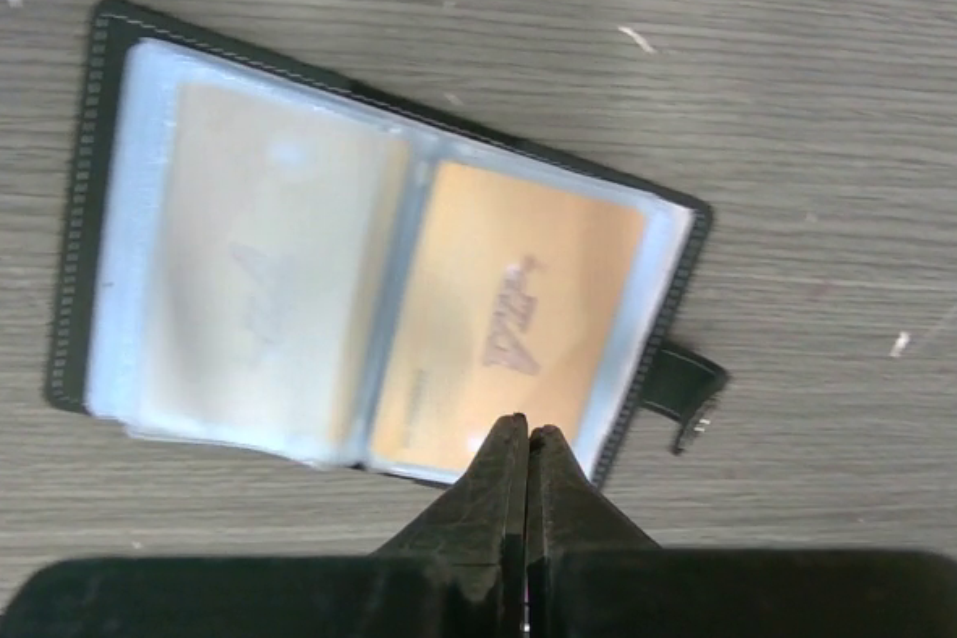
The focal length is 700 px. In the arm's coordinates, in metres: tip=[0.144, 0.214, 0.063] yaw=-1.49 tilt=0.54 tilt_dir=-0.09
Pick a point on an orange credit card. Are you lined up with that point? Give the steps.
Orange credit card: at (514, 308)
Where the gripper would land: (513, 360)
Error right in the picture ≈ 0.001 m
Error up in the picture ≈ 0.015 m
Picture right, in the arm's axes = (cos(yaw), sin(yaw)) = (cos(-1.49), sin(-1.49)) = (0.081, -0.997)
Picture up, in the arm's axes = (-sin(yaw), cos(yaw)) = (0.997, 0.081)
Move = error right · picture right + error up · picture up = 0.001 · (0.081, -0.997) + 0.015 · (0.997, 0.081) = (0.015, 0.000) m
Target = tip + move = (0.144, 0.214) + (0.015, 0.000) = (0.159, 0.214) m
Length of the move = √(0.015² + 0.000²) = 0.015 m
Lined up (within 0.02 m)? 0.015 < 0.02, so yes
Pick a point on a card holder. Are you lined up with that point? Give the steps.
Card holder: at (109, 235)
Where the gripper would land: (513, 360)
Error right in the picture ≈ -0.100 m
Error up in the picture ≈ 0.038 m
Picture right, in the arm's axes = (cos(yaw), sin(yaw)) = (cos(-1.49), sin(-1.49)) = (0.081, -0.997)
Picture up, in the arm's axes = (-sin(yaw), cos(yaw)) = (0.997, 0.081)
Move = error right · picture right + error up · picture up = -0.100 · (0.081, -0.997) + 0.038 · (0.997, 0.081) = (0.030, 0.103) m
Target = tip + move = (0.144, 0.214) + (0.030, 0.103) = (0.174, 0.317) m
Length of the move = √(0.030² + 0.103²) = 0.107 m
Lined up (within 0.02 m)? 0.107 ≥ 0.02, so no
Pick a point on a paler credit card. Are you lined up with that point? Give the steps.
Paler credit card: at (263, 267)
Where the gripper would land: (513, 360)
Error right in the picture ≈ -0.065 m
Error up in the picture ≈ 0.028 m
Picture right, in the arm's axes = (cos(yaw), sin(yaw)) = (cos(-1.49), sin(-1.49)) = (0.081, -0.997)
Picture up, in the arm's axes = (-sin(yaw), cos(yaw)) = (0.997, 0.081)
Move = error right · picture right + error up · picture up = -0.065 · (0.081, -0.997) + 0.028 · (0.997, 0.081) = (0.023, 0.067) m
Target = tip + move = (0.144, 0.214) + (0.023, 0.067) = (0.167, 0.281) m
Length of the move = √(0.023² + 0.067²) = 0.071 m
Lined up (within 0.02 m)? 0.071 ≥ 0.02, so no
